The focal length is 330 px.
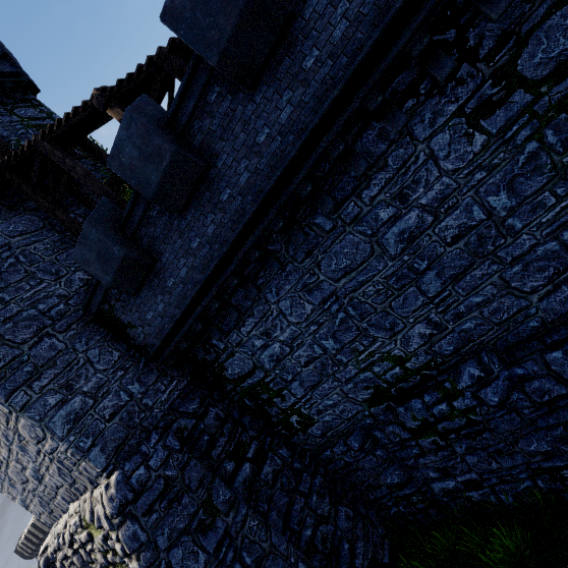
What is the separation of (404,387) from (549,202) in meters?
5.35

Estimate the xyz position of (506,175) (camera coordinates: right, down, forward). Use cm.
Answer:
(404, -198, 588)

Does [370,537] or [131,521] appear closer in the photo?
[131,521]

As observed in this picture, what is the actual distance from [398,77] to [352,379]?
7165 mm

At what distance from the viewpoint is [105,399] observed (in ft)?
29.6

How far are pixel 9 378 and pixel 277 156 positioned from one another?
844 centimetres

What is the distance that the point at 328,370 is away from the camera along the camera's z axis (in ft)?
30.2

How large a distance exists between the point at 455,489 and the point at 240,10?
11.8 metres

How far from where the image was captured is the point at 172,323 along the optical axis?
30.0 feet

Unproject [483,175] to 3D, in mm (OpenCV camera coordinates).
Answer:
(3675, -2013, 5971)

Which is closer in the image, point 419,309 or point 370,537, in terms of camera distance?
point 419,309

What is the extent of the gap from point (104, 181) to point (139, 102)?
340 inches

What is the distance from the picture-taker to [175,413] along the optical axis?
9744 mm

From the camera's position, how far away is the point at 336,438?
1043 cm

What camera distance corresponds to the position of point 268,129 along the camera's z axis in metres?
6.07

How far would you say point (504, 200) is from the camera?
6.08 metres

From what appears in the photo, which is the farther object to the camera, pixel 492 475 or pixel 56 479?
pixel 56 479

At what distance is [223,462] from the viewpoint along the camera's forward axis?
9319 mm

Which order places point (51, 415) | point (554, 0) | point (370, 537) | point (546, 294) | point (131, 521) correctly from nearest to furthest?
point (554, 0) < point (546, 294) < point (131, 521) < point (51, 415) < point (370, 537)

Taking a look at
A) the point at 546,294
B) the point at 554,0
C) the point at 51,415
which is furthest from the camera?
the point at 51,415

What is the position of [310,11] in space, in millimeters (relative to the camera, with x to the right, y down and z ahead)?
(435, -4385, 5036)

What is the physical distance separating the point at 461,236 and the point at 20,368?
35.8 feet

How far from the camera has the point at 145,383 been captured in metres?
9.88
